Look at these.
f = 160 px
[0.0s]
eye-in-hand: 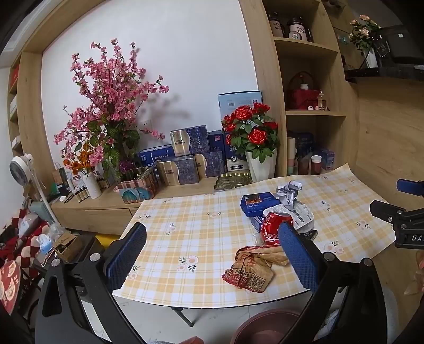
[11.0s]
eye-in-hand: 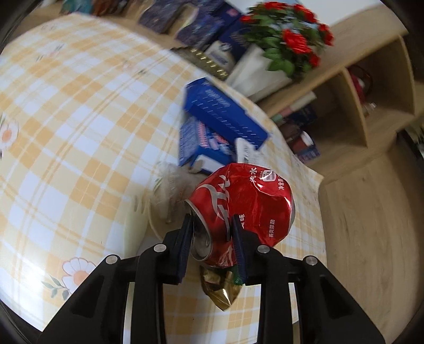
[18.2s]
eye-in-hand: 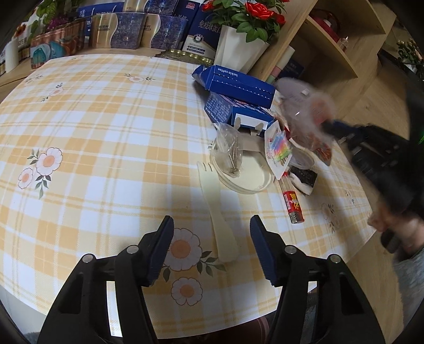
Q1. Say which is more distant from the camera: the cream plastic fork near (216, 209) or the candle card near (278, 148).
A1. The candle card is further.

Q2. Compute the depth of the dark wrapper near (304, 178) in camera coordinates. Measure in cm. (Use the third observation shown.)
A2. I'd estimate 23.4 cm.

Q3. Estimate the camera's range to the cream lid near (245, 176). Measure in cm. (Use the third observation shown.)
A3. Estimated at 20.9 cm.

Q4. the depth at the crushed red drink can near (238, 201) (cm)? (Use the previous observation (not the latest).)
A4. Depth: 13.3 cm.

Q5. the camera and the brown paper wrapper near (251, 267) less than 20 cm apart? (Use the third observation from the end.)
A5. No

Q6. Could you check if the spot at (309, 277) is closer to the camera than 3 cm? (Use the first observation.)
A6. No

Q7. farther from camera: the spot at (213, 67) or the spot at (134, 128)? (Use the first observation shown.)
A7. The spot at (134, 128), it's more distant.

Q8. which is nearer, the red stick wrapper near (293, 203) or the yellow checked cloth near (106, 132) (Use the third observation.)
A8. The yellow checked cloth is closest.

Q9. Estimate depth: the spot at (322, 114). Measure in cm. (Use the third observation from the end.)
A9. Roughly 63.5 cm from the viewpoint.

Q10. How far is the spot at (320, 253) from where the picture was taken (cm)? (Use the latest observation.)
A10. That's 18.4 cm.

